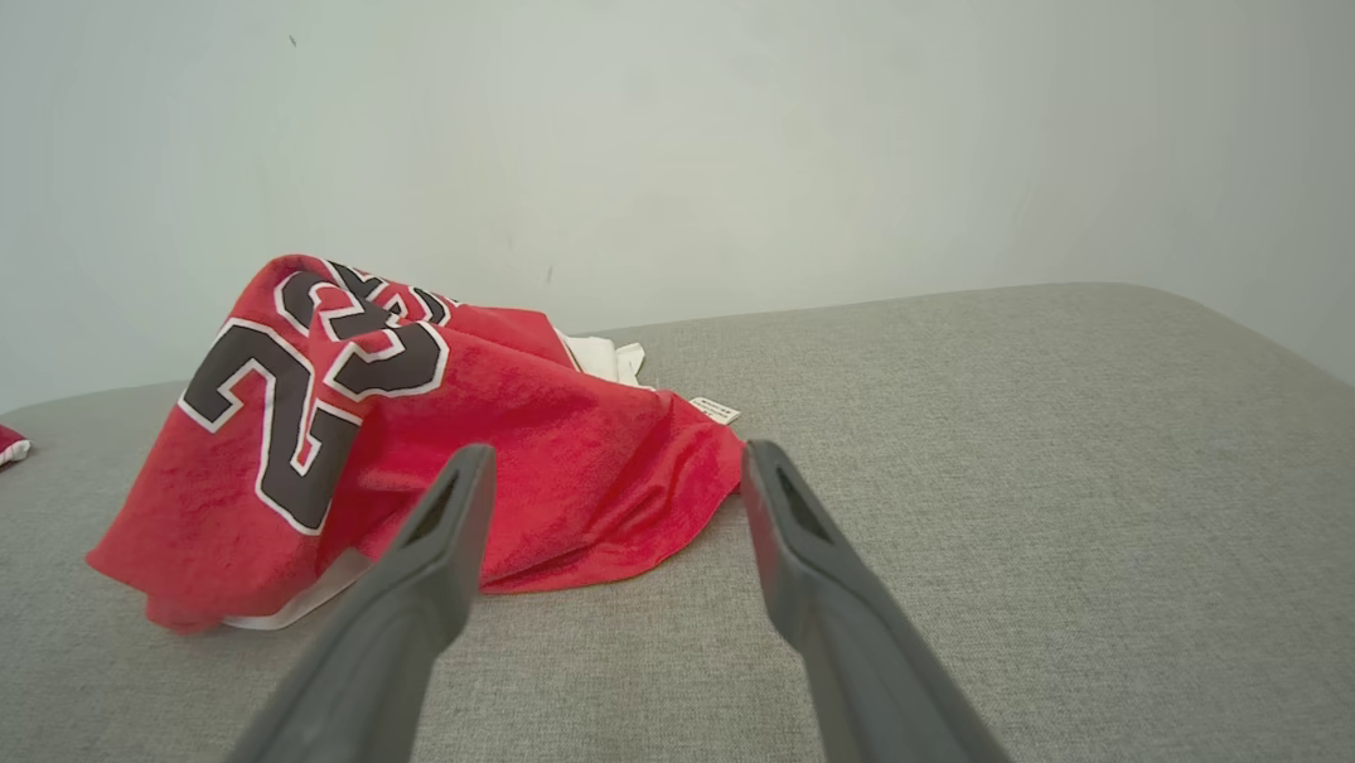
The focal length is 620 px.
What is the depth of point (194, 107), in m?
0.575
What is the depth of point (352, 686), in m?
0.067
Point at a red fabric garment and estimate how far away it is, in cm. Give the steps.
Location: (383, 367)
Edges: (150, 453), (673, 394)
Apparent size = sqrt((673 - 150)^2 + (453 - 394)^2) = 526 px
True size: about 19.4 cm
Depth = focal length * true size / apparent size = 620 * 19.4 / 526 = 22.9 cm
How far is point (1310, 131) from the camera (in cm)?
51.0
